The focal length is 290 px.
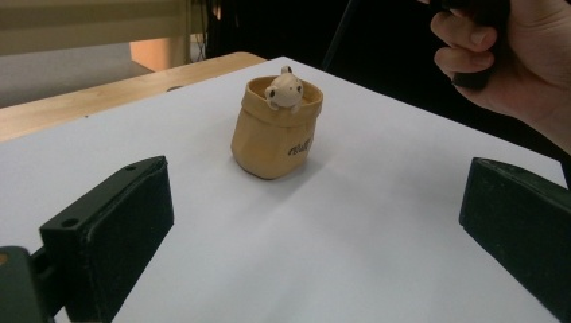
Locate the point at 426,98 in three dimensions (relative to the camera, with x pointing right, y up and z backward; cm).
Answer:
(40.9, 18.2, -84.5)

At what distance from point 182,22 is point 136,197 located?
1935 millimetres

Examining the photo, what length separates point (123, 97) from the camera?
0.398 metres

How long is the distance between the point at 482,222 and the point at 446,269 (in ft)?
0.613

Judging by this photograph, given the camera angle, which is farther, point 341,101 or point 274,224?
point 341,101

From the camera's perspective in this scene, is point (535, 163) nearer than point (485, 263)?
No

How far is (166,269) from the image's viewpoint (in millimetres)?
192

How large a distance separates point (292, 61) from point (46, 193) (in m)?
0.467

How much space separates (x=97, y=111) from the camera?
1.183 ft

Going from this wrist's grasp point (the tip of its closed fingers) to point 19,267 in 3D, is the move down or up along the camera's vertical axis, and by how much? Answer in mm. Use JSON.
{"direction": "down", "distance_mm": 17}

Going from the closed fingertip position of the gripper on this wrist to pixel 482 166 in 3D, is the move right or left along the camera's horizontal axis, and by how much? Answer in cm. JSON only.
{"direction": "right", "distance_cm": 4.5}

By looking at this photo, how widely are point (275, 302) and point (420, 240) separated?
0.144 metres

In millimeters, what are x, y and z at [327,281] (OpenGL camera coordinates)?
(30, -86, -207)

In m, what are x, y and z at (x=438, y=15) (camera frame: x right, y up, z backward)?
(0.126, 0.120, -0.239)

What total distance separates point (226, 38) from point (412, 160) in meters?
1.325

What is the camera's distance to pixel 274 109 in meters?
0.241

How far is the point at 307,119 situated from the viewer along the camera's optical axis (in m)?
0.263

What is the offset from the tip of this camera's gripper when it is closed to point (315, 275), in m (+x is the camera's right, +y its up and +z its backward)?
(0.012, -0.080, -0.098)

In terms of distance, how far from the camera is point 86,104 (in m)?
0.368

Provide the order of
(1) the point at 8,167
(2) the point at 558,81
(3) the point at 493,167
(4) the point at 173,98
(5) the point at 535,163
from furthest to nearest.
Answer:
(5) the point at 535,163, (4) the point at 173,98, (1) the point at 8,167, (2) the point at 558,81, (3) the point at 493,167

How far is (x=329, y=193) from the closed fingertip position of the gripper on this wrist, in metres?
0.180

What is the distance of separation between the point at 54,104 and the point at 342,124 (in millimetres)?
366

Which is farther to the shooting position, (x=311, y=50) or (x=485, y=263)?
(x=311, y=50)

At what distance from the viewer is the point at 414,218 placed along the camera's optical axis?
0.277m

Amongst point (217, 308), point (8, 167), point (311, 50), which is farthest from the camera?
point (311, 50)

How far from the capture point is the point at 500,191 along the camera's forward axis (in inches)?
2.94

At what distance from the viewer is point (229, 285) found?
0.628 ft
